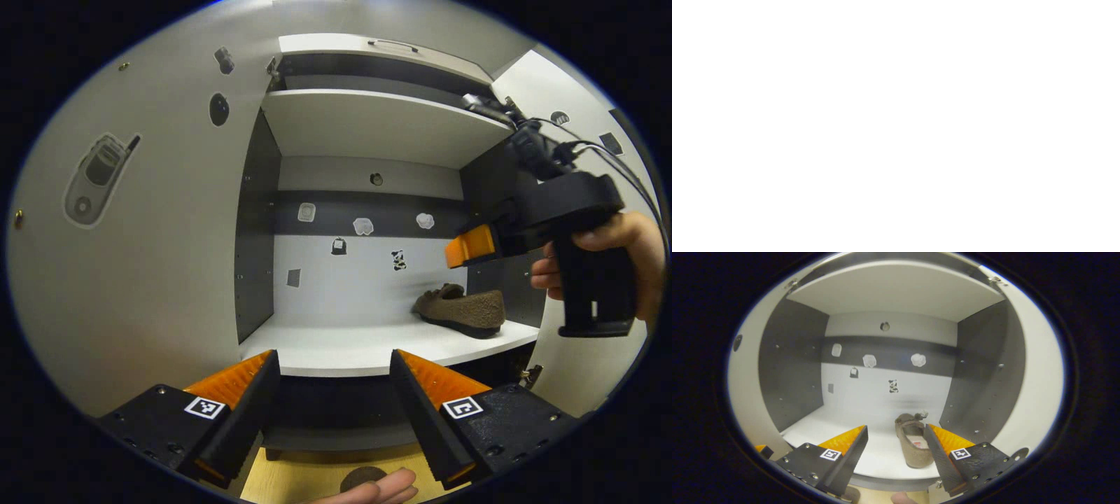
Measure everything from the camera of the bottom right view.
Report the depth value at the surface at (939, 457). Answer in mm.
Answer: ~78 mm
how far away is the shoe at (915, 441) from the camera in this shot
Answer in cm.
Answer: ~29.8 cm
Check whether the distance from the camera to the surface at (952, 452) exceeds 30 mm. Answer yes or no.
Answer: yes
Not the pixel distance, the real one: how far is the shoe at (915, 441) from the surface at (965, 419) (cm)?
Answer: ~16.7 cm
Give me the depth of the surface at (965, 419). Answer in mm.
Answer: ~234 mm
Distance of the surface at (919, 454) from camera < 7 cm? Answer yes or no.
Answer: no
